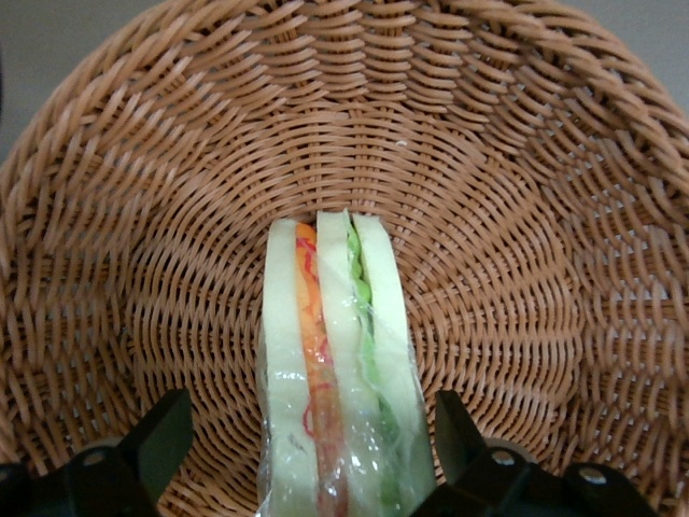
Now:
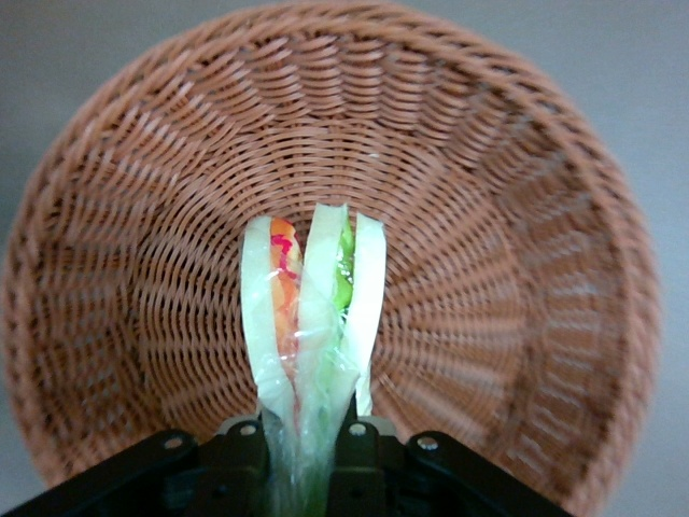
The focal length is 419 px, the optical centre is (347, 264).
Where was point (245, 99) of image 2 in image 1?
[253, 78]
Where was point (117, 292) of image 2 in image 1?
[108, 306]
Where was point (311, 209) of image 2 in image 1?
[330, 206]
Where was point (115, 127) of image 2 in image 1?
[99, 112]
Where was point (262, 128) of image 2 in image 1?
[271, 114]
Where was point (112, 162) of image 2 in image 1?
[97, 153]
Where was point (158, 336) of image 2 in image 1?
[156, 356]
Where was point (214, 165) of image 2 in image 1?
[217, 158]
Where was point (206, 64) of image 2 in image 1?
[205, 33]
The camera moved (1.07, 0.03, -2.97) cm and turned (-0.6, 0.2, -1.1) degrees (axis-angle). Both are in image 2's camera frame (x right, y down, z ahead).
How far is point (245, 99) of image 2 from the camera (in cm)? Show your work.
Match in image 1: (253, 78)
Lens distortion: small
With the camera's turn undone = (253, 78) rotated by (0.6, -0.2, 1.1) degrees = (255, 71)
Shift in y = 71 - 99 = -28 px
Pixels from centre = 71 - 264 = -193 px
Depth = (focal length * move down - pixels from centre * move ahead) / shift = (419 * 0.03 - (-193) * (-2.97)) / (-28) = (12.57 - 573.21) / (-28) = -560.64 / (-28) = 20.0 cm
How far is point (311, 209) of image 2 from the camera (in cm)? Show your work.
Match in image 1: (330, 206)
Lens distortion: small
With the camera's turn undone = (330, 206) rotated by (0.6, -0.2, 1.1) degrees = (330, 201)
Shift in x = 330 - 311 = 19 px
Pixels from centre = 330 - 347 = -17 px
Depth = (focal length * move right - pixels from centre * move ahead) / shift = (419 * 1.07 - (-17) * (-2.97)) / 19 = (448.33 - 50.49) / 19 = 397.84 / 19 = 20.9 cm
